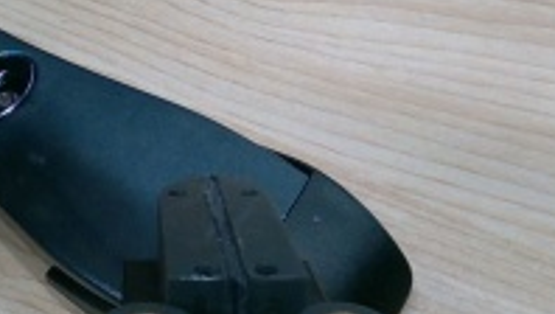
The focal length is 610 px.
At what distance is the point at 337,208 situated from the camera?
0.116 meters

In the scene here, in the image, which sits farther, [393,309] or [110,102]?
[110,102]

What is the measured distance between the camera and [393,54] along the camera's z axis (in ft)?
0.559

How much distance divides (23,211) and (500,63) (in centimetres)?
12.1

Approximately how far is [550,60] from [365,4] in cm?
4.9

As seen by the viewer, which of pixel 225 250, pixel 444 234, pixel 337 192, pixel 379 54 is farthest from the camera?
pixel 379 54

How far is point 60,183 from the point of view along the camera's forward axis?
0.422ft

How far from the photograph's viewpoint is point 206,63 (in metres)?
0.173

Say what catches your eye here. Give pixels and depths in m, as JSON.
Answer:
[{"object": "black stapler", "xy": [124, 169], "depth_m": 0.118}]

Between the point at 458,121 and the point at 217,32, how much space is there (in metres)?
0.071

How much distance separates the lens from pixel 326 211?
111 millimetres

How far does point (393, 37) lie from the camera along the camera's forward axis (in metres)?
0.175

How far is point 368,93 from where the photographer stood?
0.530ft

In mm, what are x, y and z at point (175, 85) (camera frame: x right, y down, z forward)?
(-28, -20, 167)

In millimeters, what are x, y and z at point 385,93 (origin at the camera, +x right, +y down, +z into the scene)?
(26, -16, 161)

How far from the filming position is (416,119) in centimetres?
15.5

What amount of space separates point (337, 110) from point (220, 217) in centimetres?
7.4

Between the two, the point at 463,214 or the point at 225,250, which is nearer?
the point at 225,250
